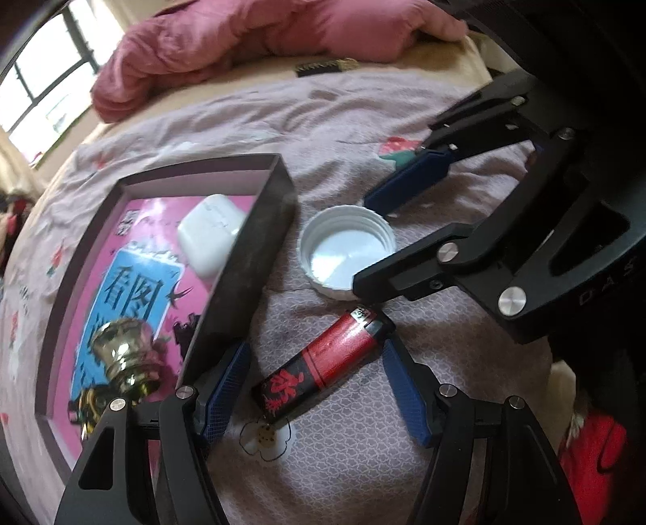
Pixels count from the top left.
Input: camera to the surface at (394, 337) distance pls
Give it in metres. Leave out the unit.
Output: 0.104
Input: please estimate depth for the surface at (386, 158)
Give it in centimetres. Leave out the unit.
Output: 14.0
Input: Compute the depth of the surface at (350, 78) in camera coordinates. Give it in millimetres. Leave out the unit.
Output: 242
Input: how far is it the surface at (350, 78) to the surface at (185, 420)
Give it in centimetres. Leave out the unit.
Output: 35.9
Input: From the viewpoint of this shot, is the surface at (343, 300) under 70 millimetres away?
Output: No
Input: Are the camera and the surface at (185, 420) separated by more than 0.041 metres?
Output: Yes
